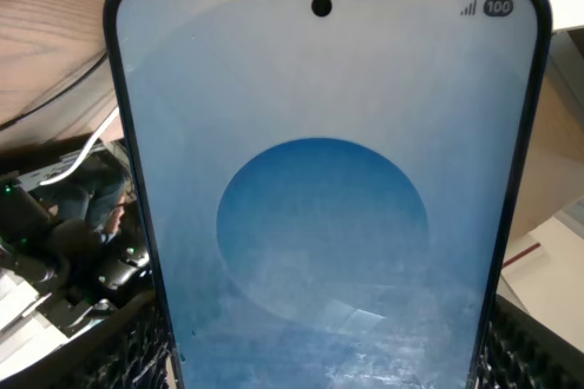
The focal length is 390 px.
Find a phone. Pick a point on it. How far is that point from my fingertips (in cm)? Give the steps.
Where the fingertips would meet: at (323, 312), depth ~ 9.5 cm
Phone: at (328, 90), depth ~ 6.8 cm
Ahead = object depth - fingertip depth = 6.8 - 9.5 = -2.7 cm
Right of the fingertips ~ 0.1 cm
Down from the fingertips ~ -4.9 cm
Total distance = sqrt(ahead**2 + right**2 + down**2) = sqrt((-2.7)**2 + 0.1**2 + (-4.9)**2) = 5.6 cm
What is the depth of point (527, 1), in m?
0.061
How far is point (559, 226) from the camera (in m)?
3.097
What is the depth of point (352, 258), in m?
0.080
